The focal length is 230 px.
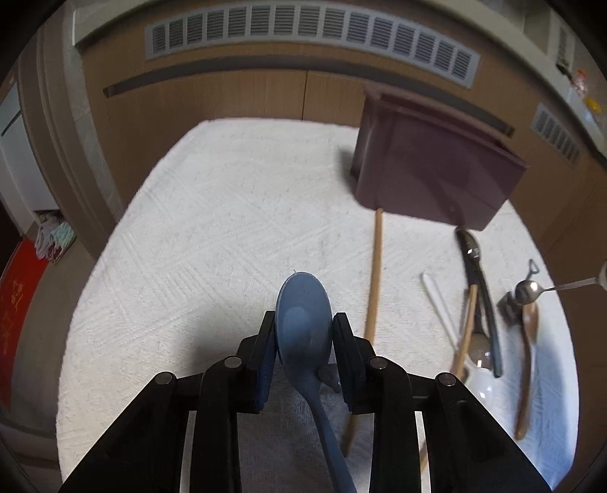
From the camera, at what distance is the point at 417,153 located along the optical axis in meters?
0.163

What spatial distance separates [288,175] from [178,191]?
0.390 feet

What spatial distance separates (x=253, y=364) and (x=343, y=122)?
15.81 inches

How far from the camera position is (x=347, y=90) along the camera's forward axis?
311 millimetres

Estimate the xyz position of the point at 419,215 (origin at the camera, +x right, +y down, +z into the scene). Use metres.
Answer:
(0.119, -0.042, 0.217)

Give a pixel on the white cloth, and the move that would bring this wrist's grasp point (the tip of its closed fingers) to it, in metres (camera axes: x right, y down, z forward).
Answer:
(213,235), offset (-0.075, -0.052, 0.050)

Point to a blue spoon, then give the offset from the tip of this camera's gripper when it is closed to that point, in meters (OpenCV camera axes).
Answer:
[304, 326], offset (0.000, -0.002, -0.024)

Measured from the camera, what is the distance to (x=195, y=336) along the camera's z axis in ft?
0.429

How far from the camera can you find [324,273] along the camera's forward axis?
169 mm

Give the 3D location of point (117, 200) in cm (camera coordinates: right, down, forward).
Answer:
(-52.2, -15.7, 48.3)

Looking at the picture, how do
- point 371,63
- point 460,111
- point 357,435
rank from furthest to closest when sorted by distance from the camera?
point 460,111
point 371,63
point 357,435

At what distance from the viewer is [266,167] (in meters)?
0.248

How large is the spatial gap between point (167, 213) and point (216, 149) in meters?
0.125

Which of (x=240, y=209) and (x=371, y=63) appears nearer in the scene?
(x=240, y=209)

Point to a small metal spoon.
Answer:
[527, 290]

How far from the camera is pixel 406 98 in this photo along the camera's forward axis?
0.607ft

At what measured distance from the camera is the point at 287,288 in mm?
113

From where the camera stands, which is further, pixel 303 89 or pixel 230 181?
pixel 303 89

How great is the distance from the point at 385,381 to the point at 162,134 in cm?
53.0

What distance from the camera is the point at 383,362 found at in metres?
0.077
